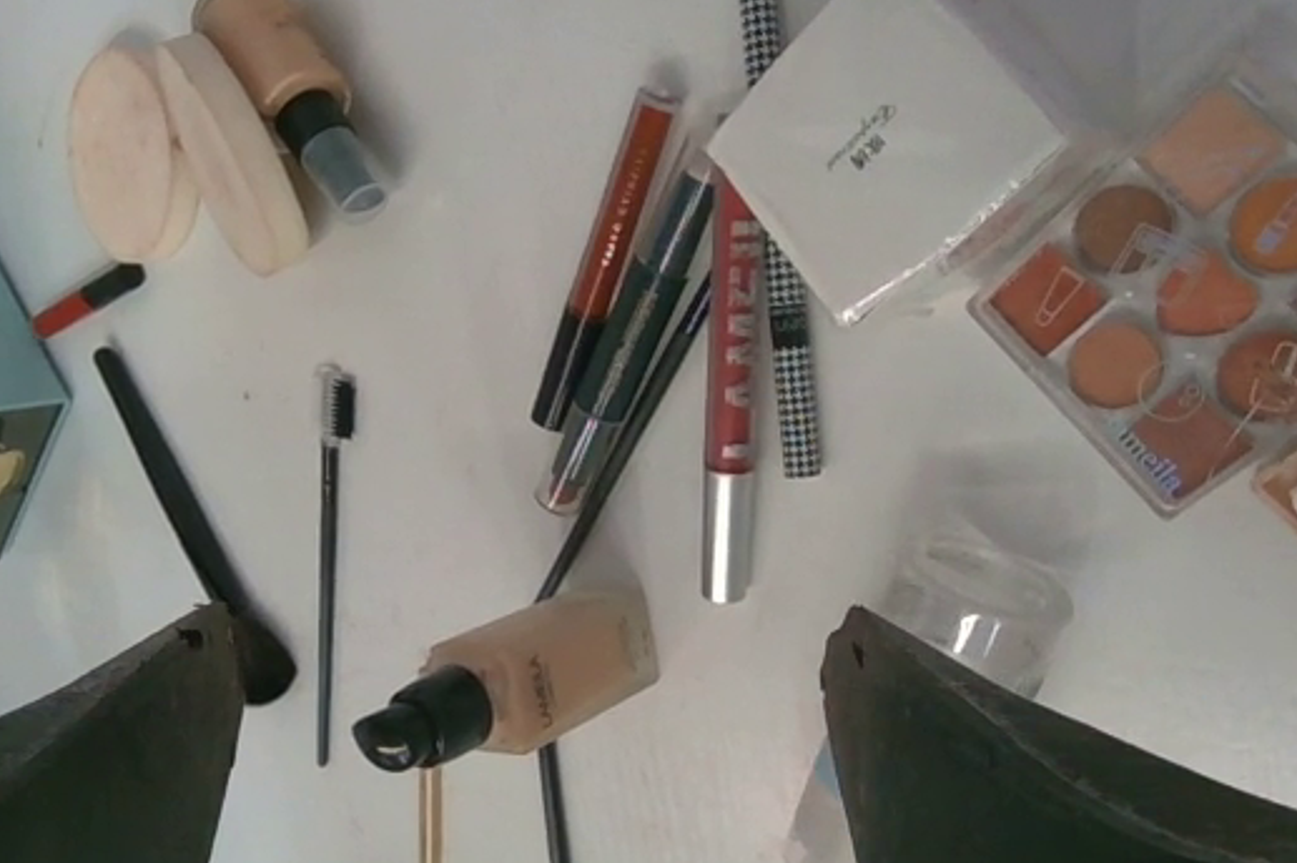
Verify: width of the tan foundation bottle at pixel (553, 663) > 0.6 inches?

yes

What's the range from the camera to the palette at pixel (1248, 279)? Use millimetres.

approximately 212 millimetres

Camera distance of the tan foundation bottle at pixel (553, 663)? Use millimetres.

approximately 307 millimetres

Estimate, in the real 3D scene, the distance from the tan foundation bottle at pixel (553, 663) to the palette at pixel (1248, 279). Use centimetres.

approximately 18.9 centimetres

